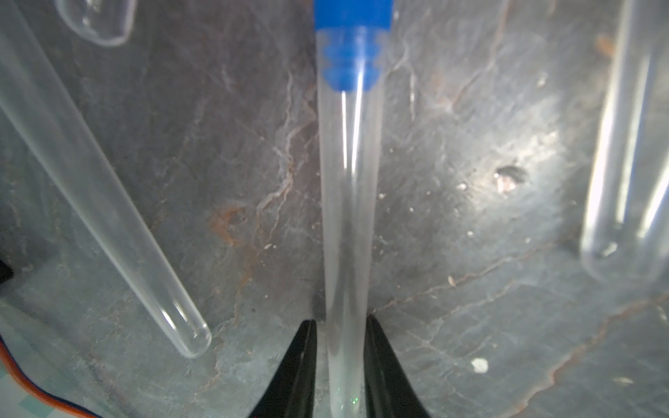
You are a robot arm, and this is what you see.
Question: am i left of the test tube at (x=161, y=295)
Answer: No.

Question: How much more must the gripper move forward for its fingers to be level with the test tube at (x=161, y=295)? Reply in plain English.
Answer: The test tube at (x=161, y=295) lies ahead of the gripper tips, along the gripper axis, by 1.9 cm.

